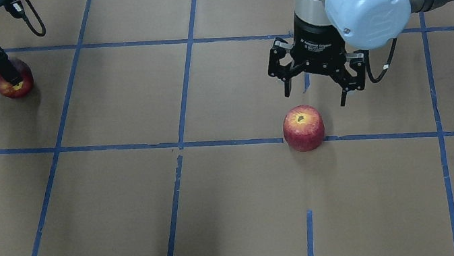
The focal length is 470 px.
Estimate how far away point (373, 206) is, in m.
0.827
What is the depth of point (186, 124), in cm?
91.1
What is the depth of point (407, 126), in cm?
88.5
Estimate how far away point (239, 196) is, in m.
0.844
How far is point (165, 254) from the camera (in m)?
0.809
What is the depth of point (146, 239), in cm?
82.5
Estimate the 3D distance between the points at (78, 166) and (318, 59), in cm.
52.3
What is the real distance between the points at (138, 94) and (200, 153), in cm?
19.0
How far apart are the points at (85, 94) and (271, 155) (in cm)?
40.5
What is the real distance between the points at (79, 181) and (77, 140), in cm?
8.7
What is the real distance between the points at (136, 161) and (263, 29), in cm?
37.5
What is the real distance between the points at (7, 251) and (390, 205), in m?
0.681
